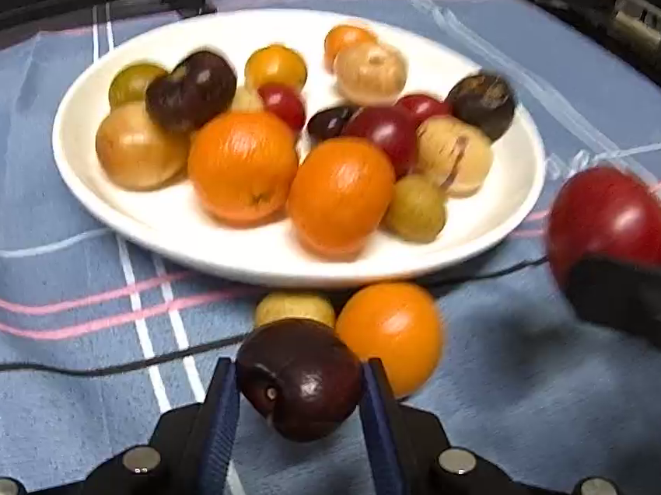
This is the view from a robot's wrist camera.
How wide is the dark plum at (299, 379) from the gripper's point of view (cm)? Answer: approx. 3.2 cm
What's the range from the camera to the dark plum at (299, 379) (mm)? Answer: approx. 106 mm
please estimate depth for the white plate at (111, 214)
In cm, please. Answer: approx. 16.4 cm
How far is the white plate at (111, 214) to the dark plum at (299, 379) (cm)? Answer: approx. 9.8 cm
